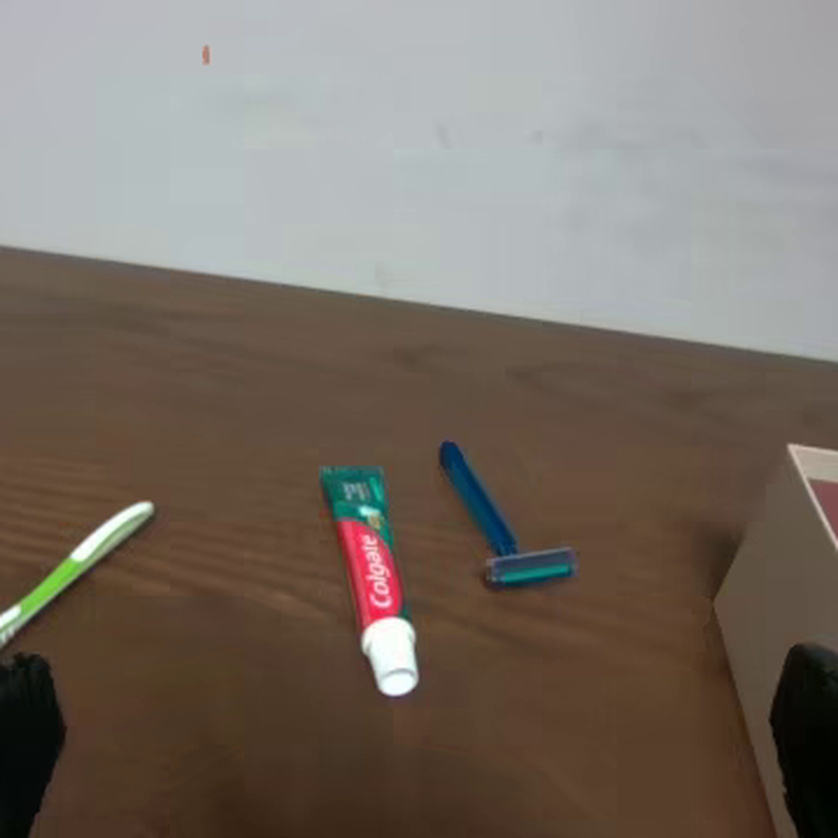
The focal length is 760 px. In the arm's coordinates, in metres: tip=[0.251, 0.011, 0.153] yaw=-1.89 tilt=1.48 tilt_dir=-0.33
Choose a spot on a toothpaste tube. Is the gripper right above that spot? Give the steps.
Toothpaste tube: at (373, 580)
Spot straight below the gripper: below the image
Offset right in the image: about 0.009 m
Offset up in the image: about 0.178 m
Image right, in the arm's axes = (cos(yaw), sin(yaw)) = (cos(-1.89), sin(-1.89)) = (-0.314, -0.949)
Image up, in the arm's axes = (-sin(yaw), cos(yaw)) = (0.949, -0.314)
Move = offset right * image right + offset up * image up = 0.009 * (-0.314, -0.949) + 0.178 * (0.949, -0.314) = (0.166, -0.064) m
Goal = tip + move = (0.251, 0.011) + (0.166, -0.064) = (0.417, -0.053) m
Distance to move = sqrt(0.166^2 + (-0.064)^2) = 0.178 m
Lined up (within 0.02 m)? 0.178 >= 0.02, so no
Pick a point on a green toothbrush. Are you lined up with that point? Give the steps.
Green toothbrush: at (47, 599)
Spot straight below the gripper: below the image
Offset right in the image: about -0.126 m
Offset up in the image: about 0.164 m
Image right, in the arm's axes = (cos(yaw), sin(yaw)) = (cos(-1.89), sin(-1.89)) = (-0.314, -0.949)
Image up, in the arm's axes = (-sin(yaw), cos(yaw)) = (0.949, -0.314)
Move = offset right * image right + offset up * image up = -0.126 * (-0.314, -0.949) + 0.164 * (0.949, -0.314) = (0.195, 0.068) m
Goal = tip + move = (0.251, 0.011) + (0.195, 0.068) = (0.446, 0.079) m
Distance to move = sqrt(0.195^2 + 0.068^2) = 0.207 m
Lined up (within 0.02 m)? 0.207 >= 0.02, so no
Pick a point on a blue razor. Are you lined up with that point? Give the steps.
Blue razor: at (492, 517)
Spot straight below the gripper: below the image
Offset right in the image: about 0.067 m
Offset up in the image: about 0.236 m
Image right, in the arm's axes = (cos(yaw), sin(yaw)) = (cos(-1.89), sin(-1.89)) = (-0.314, -0.949)
Image up, in the arm's axes = (-sin(yaw), cos(yaw)) = (0.949, -0.314)
Move = offset right * image right + offset up * image up = 0.067 * (-0.314, -0.949) + 0.236 * (0.949, -0.314) = (0.203, -0.138) m
Goal = tip + move = (0.251, 0.011) + (0.203, -0.138) = (0.454, -0.127) m
Distance to move = sqrt(0.203^2 + (-0.138)^2) = 0.245 m
Lined up (within 0.02 m)? 0.245 >= 0.02, so no
